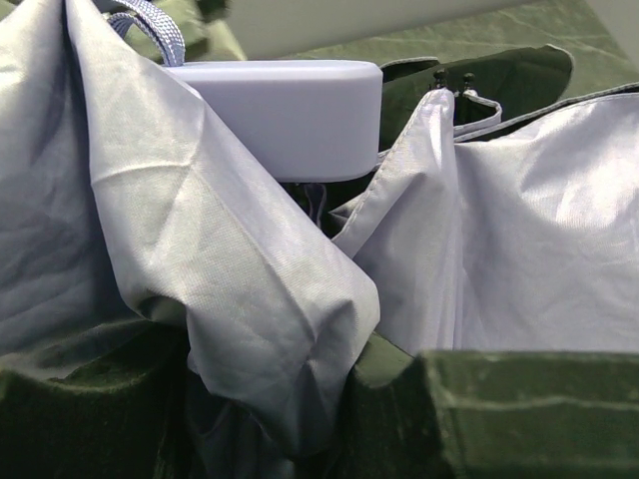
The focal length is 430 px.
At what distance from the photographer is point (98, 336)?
0.299 ft

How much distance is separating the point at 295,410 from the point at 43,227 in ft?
0.209

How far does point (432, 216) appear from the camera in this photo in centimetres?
13.5

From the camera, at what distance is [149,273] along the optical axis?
0.246 feet

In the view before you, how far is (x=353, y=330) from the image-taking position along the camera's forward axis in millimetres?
83

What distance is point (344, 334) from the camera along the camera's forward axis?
0.082 meters

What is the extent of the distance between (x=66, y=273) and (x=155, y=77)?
4.8cm

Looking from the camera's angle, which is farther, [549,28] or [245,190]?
[549,28]

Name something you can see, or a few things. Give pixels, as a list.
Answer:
- pale handle [281, 114]

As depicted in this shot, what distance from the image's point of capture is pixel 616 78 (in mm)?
689

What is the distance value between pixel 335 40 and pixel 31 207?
80.7cm

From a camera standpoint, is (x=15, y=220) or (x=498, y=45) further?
(x=498, y=45)

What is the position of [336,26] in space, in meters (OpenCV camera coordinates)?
(0.030, -0.383, 0.778)

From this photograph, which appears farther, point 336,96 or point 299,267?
point 336,96

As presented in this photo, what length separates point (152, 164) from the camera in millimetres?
79

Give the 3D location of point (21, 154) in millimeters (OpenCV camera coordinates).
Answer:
(-58, -17, 80)

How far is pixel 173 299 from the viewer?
75mm
